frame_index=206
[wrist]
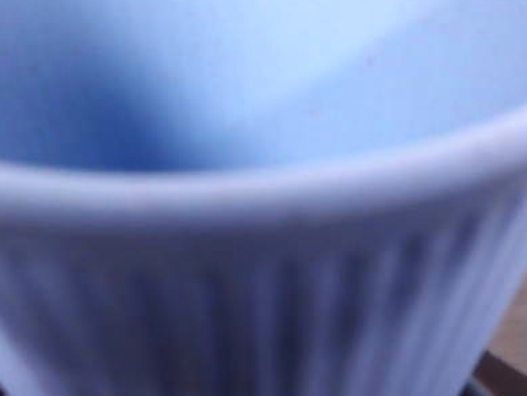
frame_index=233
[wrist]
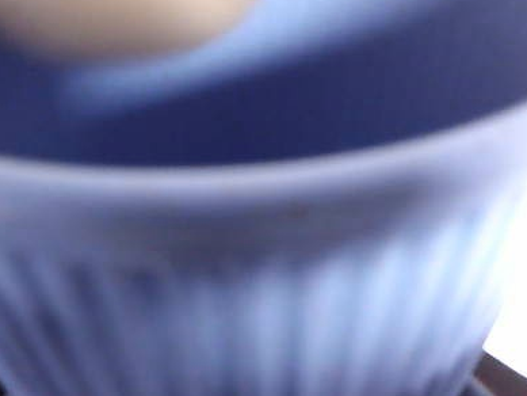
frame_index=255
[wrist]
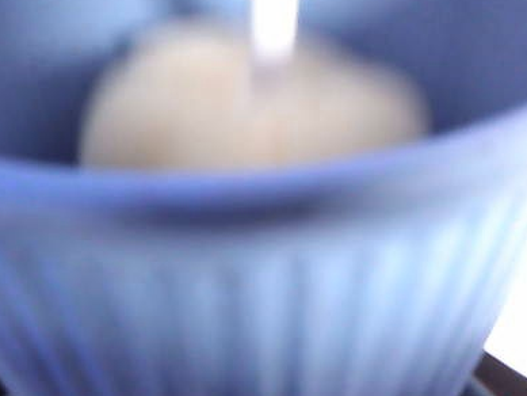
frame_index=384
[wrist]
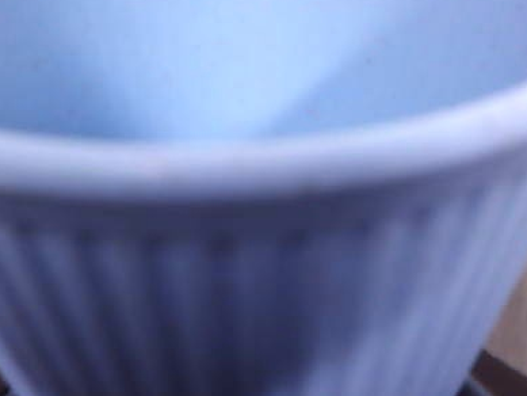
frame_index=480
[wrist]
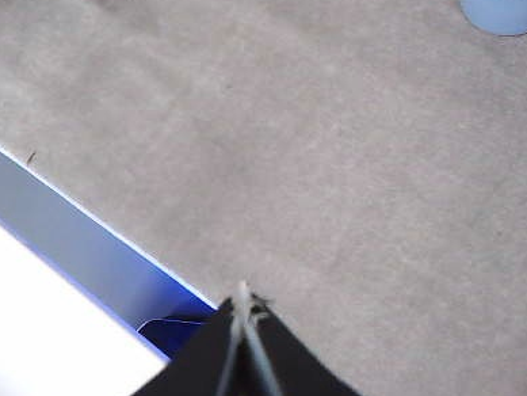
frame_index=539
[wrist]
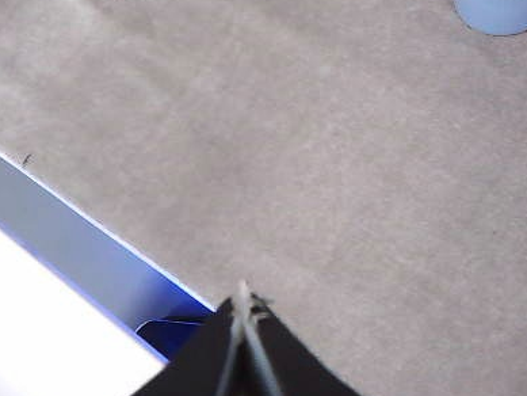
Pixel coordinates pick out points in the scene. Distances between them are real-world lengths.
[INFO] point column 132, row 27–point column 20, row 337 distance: 22 cm
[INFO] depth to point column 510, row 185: 34 cm
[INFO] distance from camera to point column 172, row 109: 41 cm
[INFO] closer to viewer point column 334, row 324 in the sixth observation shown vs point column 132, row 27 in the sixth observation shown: point column 334, row 324 in the sixth observation shown
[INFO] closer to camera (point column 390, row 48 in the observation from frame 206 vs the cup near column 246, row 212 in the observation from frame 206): the cup near column 246, row 212 in the observation from frame 206
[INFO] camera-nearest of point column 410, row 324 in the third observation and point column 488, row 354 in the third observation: point column 410, row 324 in the third observation
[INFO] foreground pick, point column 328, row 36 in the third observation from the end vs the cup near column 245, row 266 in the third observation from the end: the cup near column 245, row 266 in the third observation from the end
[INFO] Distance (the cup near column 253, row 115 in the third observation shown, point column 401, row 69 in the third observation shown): 3 cm
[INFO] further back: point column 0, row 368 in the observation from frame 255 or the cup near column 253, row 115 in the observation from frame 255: the cup near column 253, row 115 in the observation from frame 255
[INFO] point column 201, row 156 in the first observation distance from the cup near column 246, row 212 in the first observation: 8 cm
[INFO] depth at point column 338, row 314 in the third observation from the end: 5 cm
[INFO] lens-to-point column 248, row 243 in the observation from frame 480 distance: 37 cm
